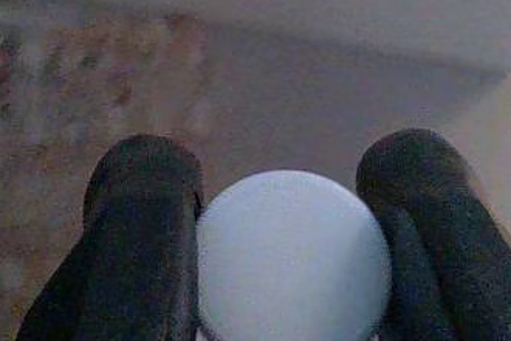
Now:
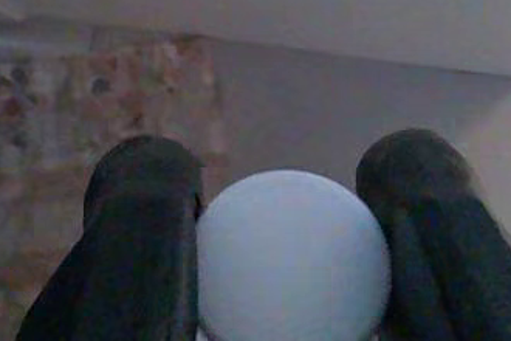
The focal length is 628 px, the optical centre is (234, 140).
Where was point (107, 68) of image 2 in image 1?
[96, 45]
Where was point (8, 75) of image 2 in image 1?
out of view
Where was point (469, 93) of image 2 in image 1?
[457, 84]
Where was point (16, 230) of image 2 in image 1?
out of view
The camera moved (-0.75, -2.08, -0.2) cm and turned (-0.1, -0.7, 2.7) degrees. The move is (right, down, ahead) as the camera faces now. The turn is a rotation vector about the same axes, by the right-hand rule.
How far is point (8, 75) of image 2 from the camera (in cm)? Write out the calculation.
Match in image 1: out of view, so can't triangulate
Estimated depth ≈ 75.1 cm
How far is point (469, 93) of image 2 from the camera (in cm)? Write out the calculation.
Match in image 1: (457, 84)
Lens distortion: small
With the camera's turn undone = (457, 84) rotated by (0.1, 0.7, -2.7) degrees = (463, 72)
Disparity in y = 72 - 93 = -21 px
Pixels from centre = 72 - 140 = -68 px
Depth = (focal length · move down - pixels from centre · move ahead) / disparity = (628 · (-2.08) - (-68) · (-0.2)) / (-21) = (-1306.24 - 13.6) / (-21) = -1319.84 / (-21) = 62.8 cm
